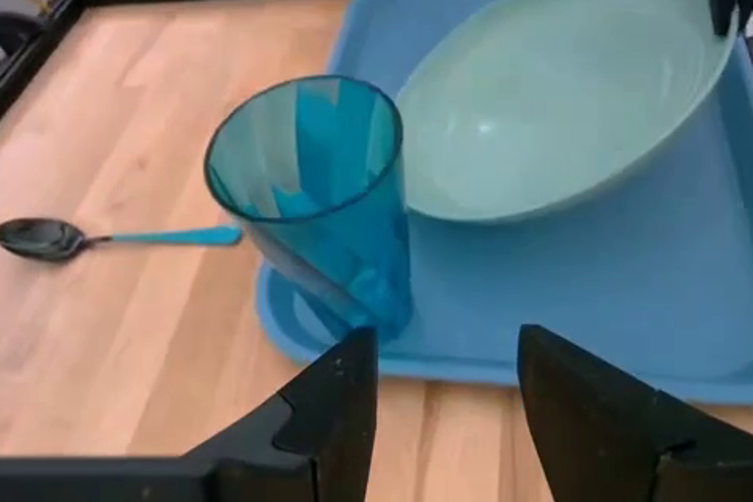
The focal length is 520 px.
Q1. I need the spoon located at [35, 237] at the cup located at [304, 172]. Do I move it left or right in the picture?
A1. right

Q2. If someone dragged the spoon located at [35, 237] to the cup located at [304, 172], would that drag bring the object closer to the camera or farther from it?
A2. closer

